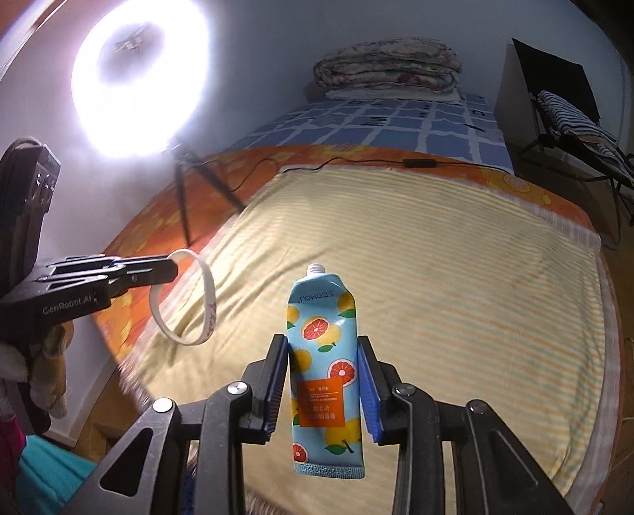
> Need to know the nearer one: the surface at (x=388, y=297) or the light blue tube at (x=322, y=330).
It's the light blue tube at (x=322, y=330).
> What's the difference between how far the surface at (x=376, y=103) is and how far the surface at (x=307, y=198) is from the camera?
551 millimetres.
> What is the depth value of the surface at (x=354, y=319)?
114 millimetres or so.
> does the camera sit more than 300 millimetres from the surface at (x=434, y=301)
No.
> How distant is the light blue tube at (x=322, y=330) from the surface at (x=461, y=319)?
Best guess: 179 millimetres.
